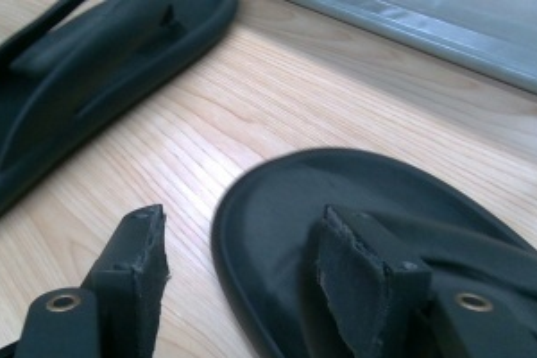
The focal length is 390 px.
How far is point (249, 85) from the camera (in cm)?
26.0
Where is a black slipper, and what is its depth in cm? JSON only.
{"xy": [63, 76], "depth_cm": 22.4}
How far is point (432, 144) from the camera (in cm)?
20.6
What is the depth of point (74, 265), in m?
0.217
